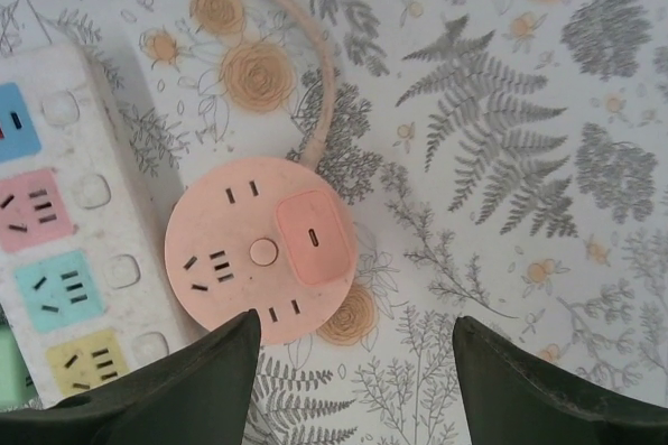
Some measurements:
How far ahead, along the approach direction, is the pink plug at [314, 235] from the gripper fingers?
Looks like 5.4 cm.
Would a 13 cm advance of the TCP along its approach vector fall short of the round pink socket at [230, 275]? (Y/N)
N
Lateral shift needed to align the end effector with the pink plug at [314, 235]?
I'd say 1.9 cm left.
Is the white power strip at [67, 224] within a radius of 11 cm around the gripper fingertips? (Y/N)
N
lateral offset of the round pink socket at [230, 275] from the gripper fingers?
It's 6.7 cm left.
